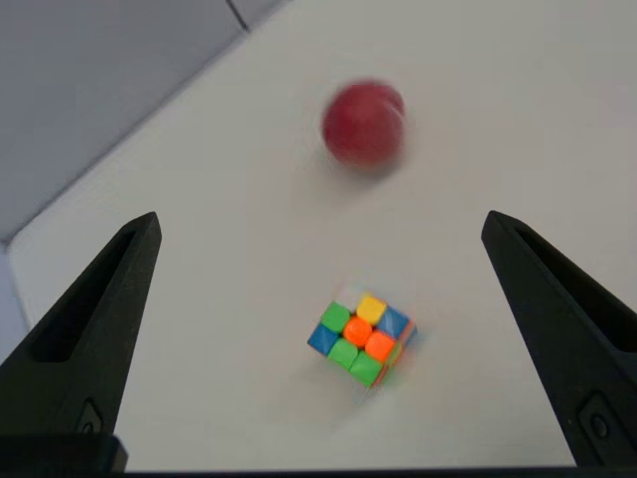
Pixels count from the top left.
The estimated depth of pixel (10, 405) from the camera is 6.2 cm.
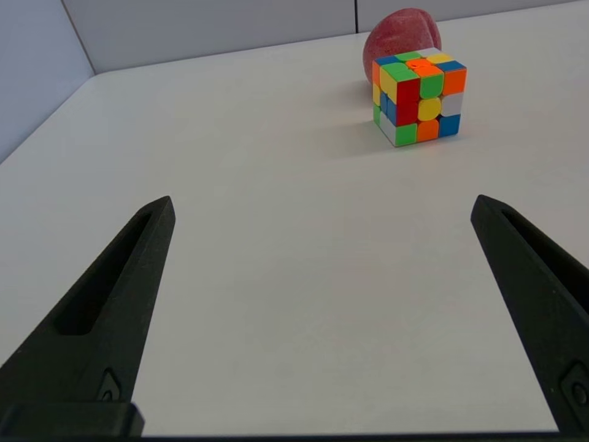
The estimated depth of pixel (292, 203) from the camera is 29.0 cm.
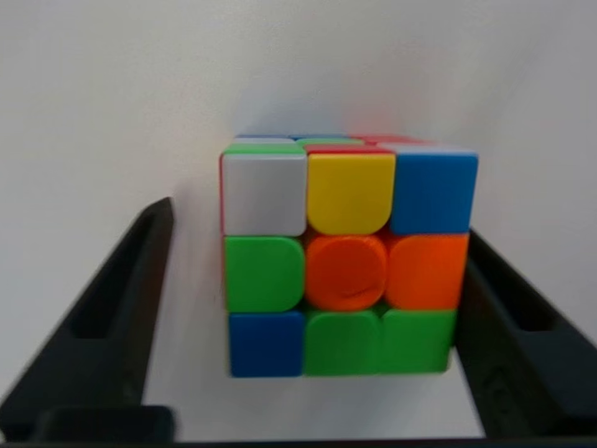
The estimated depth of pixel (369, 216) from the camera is 8.7 cm.
